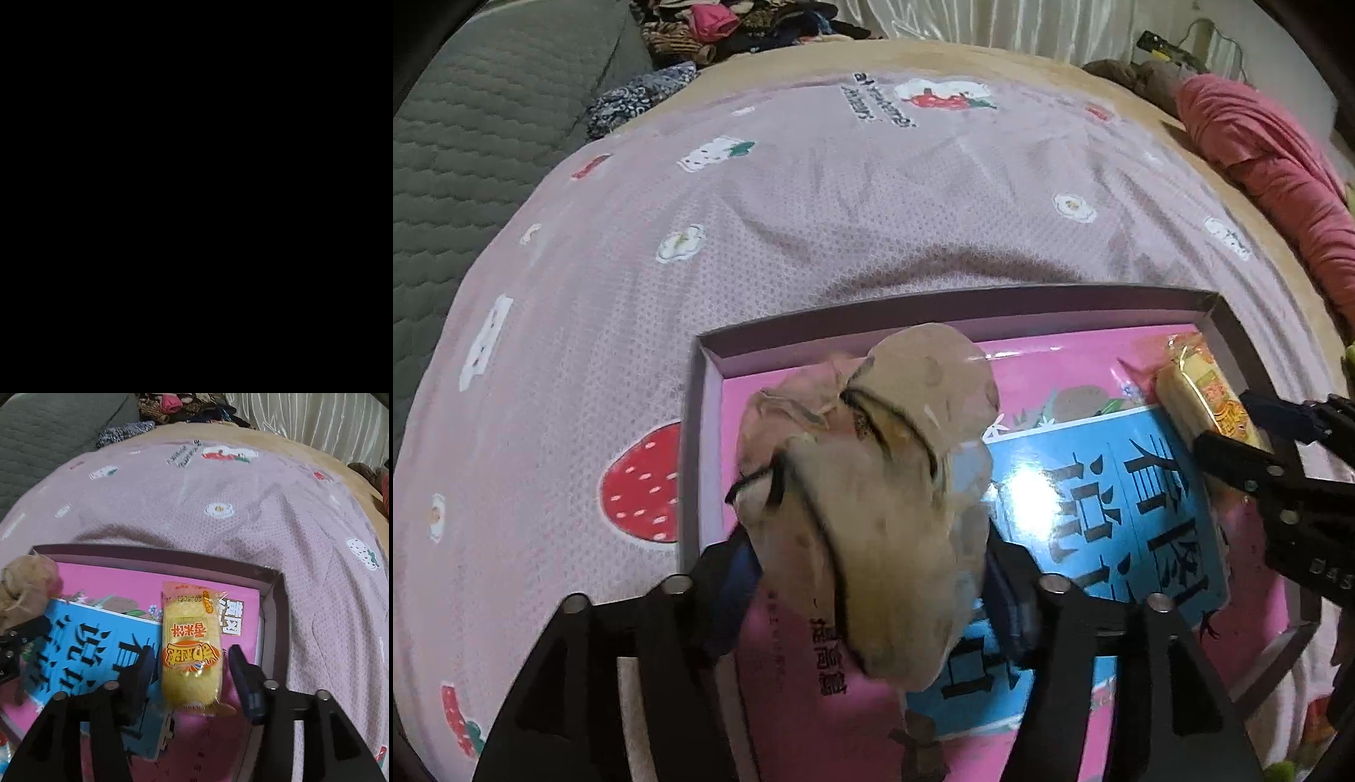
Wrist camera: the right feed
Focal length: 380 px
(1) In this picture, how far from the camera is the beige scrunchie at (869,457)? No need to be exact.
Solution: 82 millimetres
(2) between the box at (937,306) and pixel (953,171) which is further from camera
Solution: pixel (953,171)
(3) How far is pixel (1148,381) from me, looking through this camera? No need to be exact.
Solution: 161 millimetres
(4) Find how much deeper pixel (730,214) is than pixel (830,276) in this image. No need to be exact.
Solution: 34 millimetres
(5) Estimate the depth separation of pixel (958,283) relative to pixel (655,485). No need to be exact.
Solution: 36 millimetres
